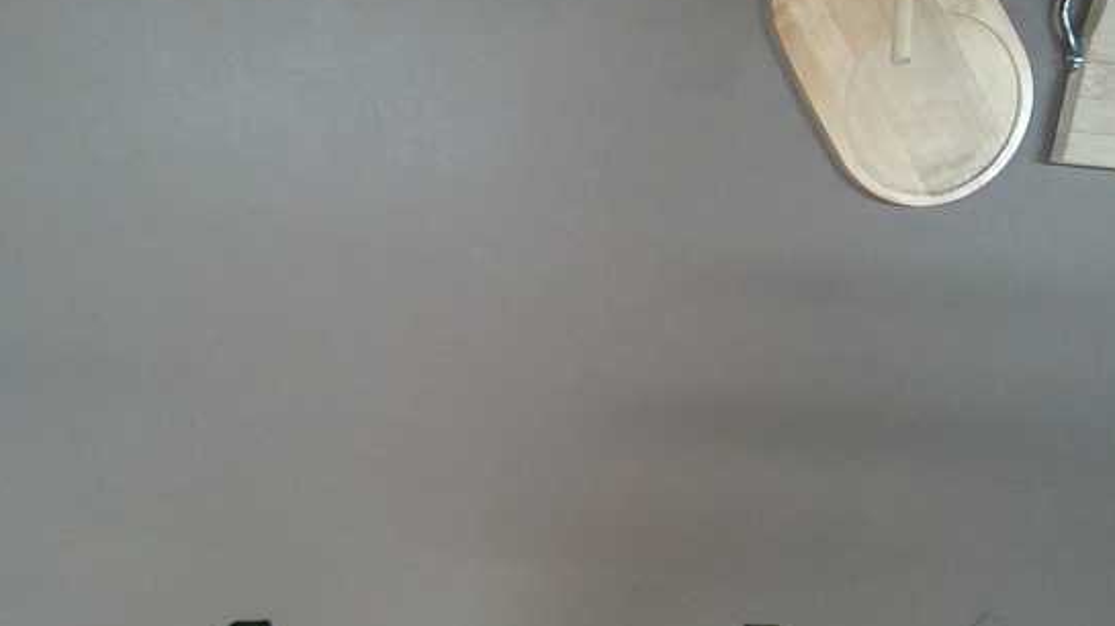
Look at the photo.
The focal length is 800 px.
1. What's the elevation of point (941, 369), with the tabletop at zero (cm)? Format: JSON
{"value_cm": 0.0}
